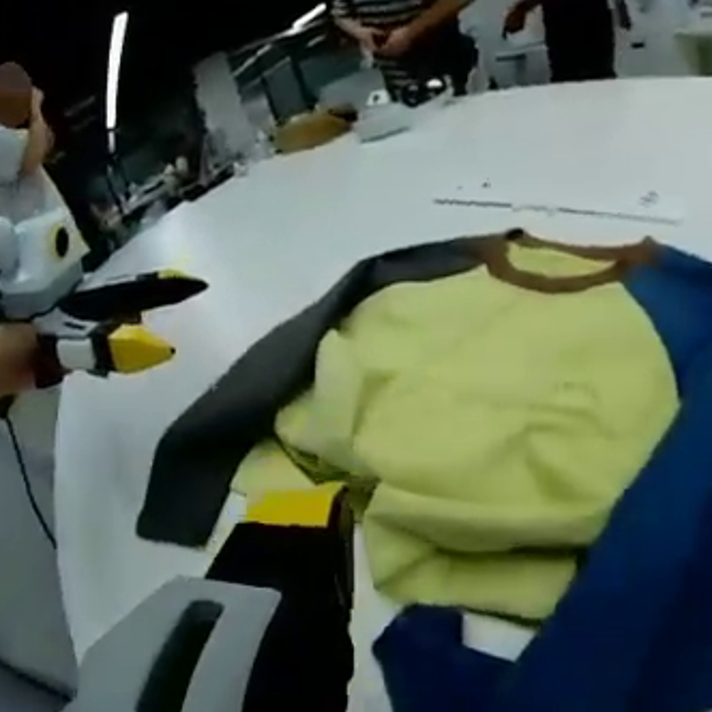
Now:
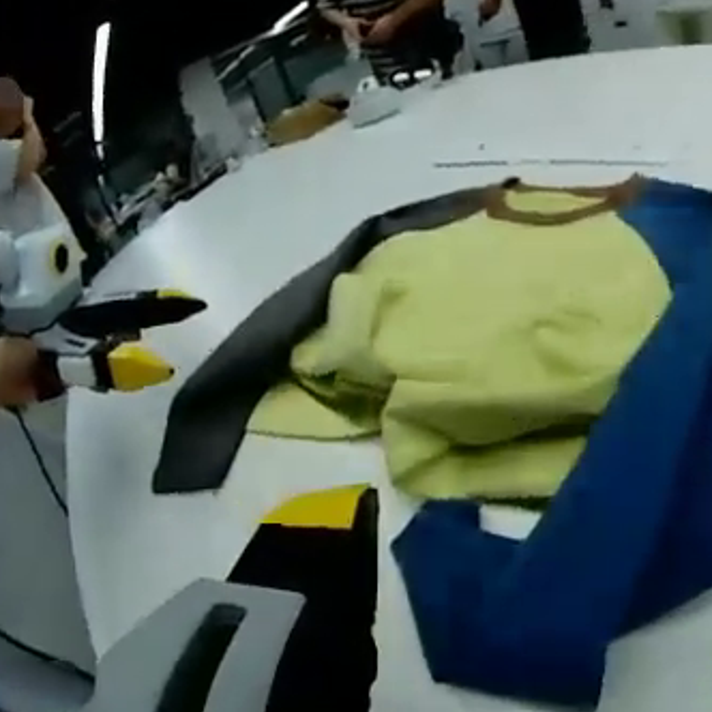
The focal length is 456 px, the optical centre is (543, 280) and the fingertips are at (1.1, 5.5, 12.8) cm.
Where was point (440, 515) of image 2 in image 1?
[423, 624]
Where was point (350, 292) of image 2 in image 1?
[339, 355]
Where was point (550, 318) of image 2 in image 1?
[544, 416]
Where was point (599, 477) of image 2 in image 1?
[596, 594]
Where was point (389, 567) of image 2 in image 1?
[371, 662]
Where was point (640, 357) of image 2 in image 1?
[637, 477]
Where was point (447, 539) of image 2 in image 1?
[430, 651]
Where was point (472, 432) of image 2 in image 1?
[459, 543]
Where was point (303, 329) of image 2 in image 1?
[290, 389]
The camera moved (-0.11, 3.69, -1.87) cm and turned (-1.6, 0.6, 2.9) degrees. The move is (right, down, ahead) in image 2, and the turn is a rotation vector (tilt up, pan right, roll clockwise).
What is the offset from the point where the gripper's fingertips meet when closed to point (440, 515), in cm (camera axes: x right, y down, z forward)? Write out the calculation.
Same point in image 1: (423, 624)
Lens distortion: too large to triangulate
Depth by eye ≈ 15.3 cm
Right of the camera ≈ -3.9 cm
Down from the camera ≈ 8.9 cm
Offset = (right, down, depth) - fingertips = (-3.9, 8.9, 15.3) - (1.1, 5.5, 12.8) = (-5.0, 3.4, 2.5) cm
Between the fingers? no
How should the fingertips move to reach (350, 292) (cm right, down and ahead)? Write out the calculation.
Same point in image 1: (339, 355)
Lens distortion: too large to triangulate
Depth by eye ≈ 22.9 cm
Right of the camera ≈ -10.3 cm
Down from the camera ≈ 0.7 cm
Offset = (right, down, depth) - fingertips = (-10.3, 0.7, 22.9) - (1.1, 5.5, 12.8) = (-11.4, -4.8, 10.1) cm
Between the fingers? no
